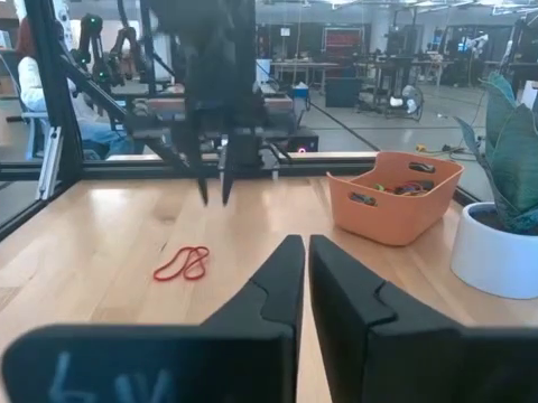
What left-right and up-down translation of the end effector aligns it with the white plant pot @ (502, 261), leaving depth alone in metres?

Right: 0.228 meters / down: 0.132 meters

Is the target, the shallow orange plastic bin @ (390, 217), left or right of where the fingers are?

Right

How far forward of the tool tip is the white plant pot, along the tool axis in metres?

About 0.228 meters

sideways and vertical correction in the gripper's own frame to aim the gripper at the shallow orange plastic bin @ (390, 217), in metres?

Right: 0.147 meters / down: 0.131 meters

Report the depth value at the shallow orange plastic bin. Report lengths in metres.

About 0.470 meters

